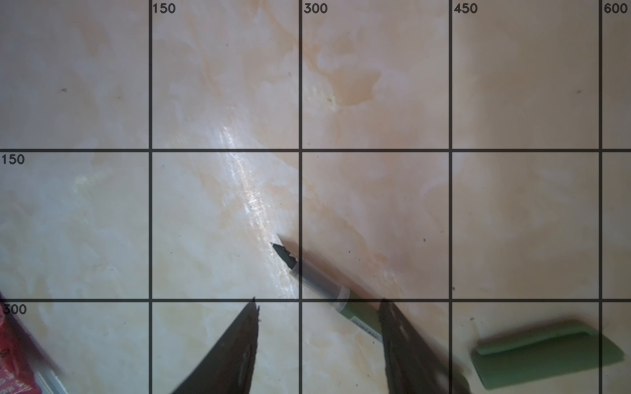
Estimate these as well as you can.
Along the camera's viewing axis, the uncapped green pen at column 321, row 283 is 0.112m out.
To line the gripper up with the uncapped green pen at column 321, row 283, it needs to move 0.003m to the right.
